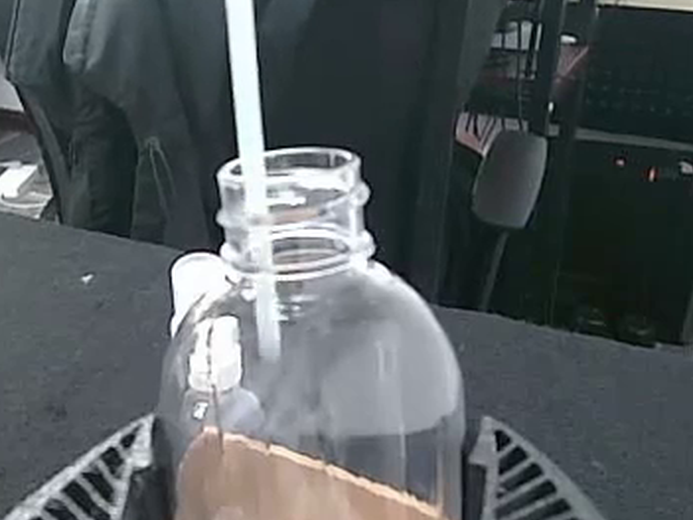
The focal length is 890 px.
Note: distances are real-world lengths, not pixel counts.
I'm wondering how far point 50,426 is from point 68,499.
approximately 31.9 centimetres
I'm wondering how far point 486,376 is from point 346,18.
approximately 38.3 centimetres
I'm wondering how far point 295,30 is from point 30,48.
approximately 21.4 centimetres
